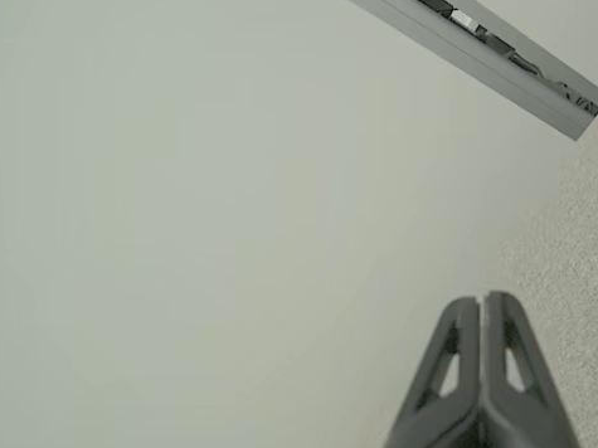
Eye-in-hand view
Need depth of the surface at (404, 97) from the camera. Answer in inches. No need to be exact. 26 in
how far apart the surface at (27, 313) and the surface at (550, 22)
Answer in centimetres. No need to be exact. 76 cm
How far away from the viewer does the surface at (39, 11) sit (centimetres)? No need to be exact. 70 cm
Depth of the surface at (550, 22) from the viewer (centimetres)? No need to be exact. 59 cm
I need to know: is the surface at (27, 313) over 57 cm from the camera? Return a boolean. true
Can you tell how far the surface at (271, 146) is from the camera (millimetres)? 733 mm
